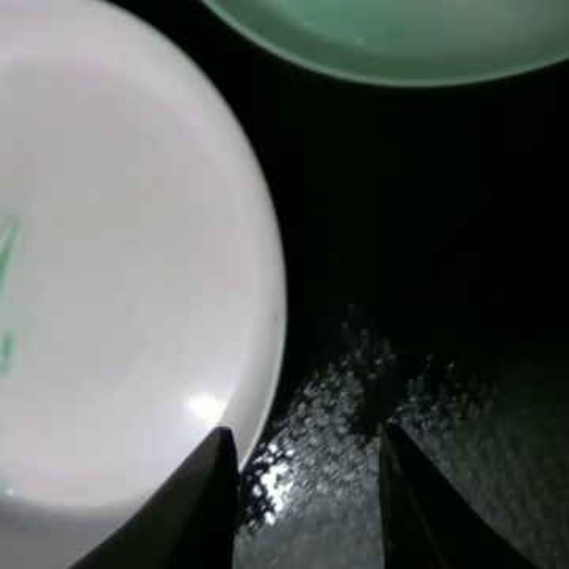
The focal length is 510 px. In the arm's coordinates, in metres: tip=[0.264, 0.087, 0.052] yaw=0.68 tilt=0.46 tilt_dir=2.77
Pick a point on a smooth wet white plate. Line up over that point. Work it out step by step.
Smooth wet white plate: at (24, 116)
Spot straight below the gripper: (347, 391)
Error right in the picture ≈ -0.110 m
Error up in the picture ≈ 0.086 m
Picture right, in the arm's axes = (cos(yaw), sin(yaw)) = (cos(0.68), sin(0.68)) = (0.778, 0.629)
Picture up, in the arm's axes = (-sin(yaw), cos(yaw)) = (-0.629, 0.778)
Move = error right × picture right + error up × picture up = -0.110 × (0.778, 0.629) + 0.086 × (-0.629, 0.778) = (-0.140, -0.002) m
Goal = tip + move = (0.264, 0.087) + (-0.140, -0.002) = (0.124, 0.085) m
Distance to move = √((-0.140)² + (-0.002)²) = 0.140 m
Lined up before moving (within 0.02 m)? 0.140 ≥ 0.02, so no
